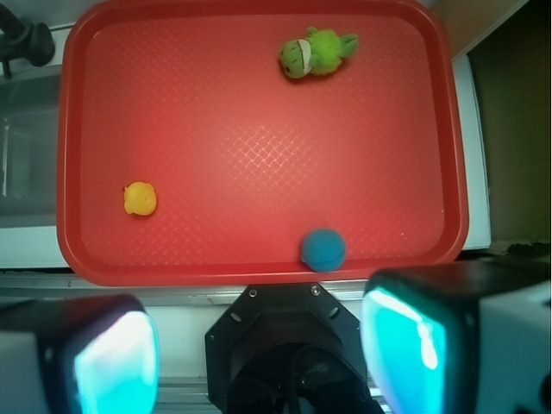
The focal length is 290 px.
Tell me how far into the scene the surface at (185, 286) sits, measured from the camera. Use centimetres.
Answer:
27.0 cm
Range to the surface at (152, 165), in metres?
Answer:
0.288 m
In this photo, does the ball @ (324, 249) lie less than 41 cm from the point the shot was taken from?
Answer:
yes
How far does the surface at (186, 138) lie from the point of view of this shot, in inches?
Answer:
11.5 in
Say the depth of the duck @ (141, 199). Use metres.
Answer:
0.268 m
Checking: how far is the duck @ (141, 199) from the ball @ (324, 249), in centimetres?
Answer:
17.8 cm
